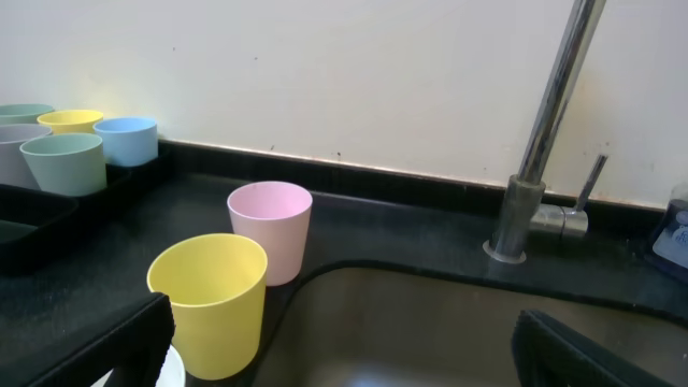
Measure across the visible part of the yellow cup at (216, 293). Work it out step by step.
Actual size ≈ 10.2 cm
Edges: (193, 237), (247, 364)
Size in the image = √((247 - 193)² + (364 - 237)²) = 138 px
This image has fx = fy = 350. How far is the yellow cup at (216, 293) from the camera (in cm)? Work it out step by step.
Distance = focal length · actual size / size in the image = 350 · 10.2 / 138 = 25.9 cm
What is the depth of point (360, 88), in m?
0.47
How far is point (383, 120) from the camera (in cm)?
48.5
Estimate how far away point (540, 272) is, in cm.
39.4
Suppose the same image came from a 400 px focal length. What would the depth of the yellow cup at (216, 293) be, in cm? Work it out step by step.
Distance = focal length · actual size / size in the image = 400 · 10.2 / 138 = 29.6 cm
